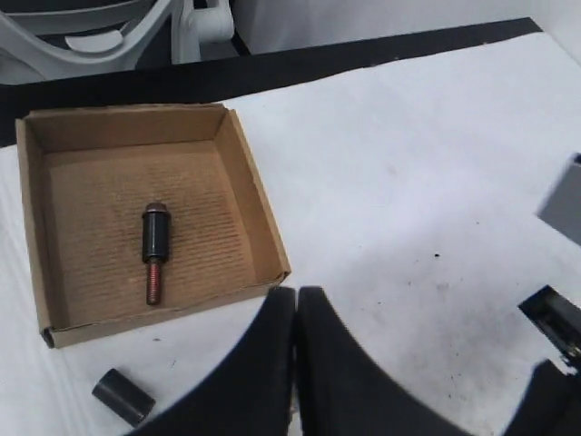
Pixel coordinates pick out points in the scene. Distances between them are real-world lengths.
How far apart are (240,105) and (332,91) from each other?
0.114 meters

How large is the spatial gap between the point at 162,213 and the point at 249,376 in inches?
10.70

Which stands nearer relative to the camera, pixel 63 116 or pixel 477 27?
pixel 63 116

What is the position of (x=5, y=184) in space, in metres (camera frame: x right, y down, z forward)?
(-0.204, -0.010, 0.324)

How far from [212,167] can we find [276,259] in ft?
0.367

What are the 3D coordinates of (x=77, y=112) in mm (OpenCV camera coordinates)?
(-154, -62, 325)

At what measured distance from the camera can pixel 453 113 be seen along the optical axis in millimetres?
542

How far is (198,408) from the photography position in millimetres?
65

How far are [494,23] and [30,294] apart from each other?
2.358 ft

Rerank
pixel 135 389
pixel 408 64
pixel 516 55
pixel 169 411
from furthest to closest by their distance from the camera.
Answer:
pixel 516 55
pixel 408 64
pixel 135 389
pixel 169 411

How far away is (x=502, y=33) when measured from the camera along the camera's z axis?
69.4 cm

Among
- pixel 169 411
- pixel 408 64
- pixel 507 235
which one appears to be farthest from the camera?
pixel 408 64

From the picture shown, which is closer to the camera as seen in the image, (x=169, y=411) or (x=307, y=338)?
(x=169, y=411)

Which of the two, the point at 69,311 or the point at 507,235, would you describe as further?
the point at 507,235

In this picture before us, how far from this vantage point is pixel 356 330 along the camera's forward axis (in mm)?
349

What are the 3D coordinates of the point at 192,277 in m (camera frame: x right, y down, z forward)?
(-0.072, 0.058, 0.329)

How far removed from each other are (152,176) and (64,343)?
0.139 m

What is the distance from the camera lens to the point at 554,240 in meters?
0.474

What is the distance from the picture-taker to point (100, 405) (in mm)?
270

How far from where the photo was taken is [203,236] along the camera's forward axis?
349 millimetres

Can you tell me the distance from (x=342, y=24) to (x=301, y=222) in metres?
0.678

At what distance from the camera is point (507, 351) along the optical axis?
38.1cm

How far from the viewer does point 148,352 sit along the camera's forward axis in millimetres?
293
